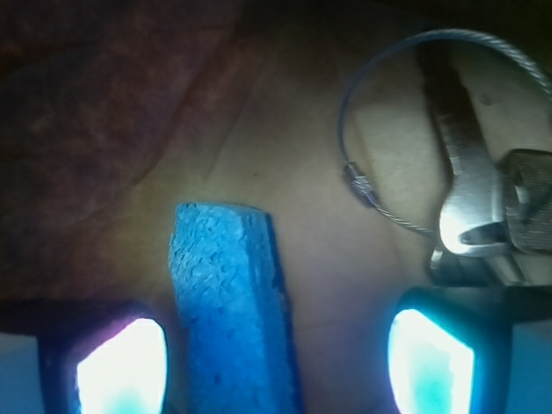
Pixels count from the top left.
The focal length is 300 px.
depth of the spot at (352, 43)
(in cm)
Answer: about 8.7 cm
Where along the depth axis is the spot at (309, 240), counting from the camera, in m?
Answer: about 0.088 m
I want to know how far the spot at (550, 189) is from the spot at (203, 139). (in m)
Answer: about 0.098 m
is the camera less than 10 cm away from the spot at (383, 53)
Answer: yes
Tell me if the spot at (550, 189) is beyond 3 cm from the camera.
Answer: yes
